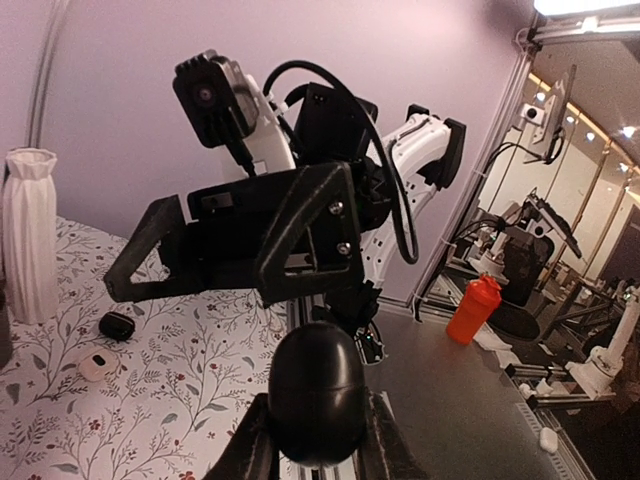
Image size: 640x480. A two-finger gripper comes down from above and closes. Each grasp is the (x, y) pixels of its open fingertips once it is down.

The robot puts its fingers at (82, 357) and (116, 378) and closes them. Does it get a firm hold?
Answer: Yes

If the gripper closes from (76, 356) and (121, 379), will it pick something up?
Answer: Yes

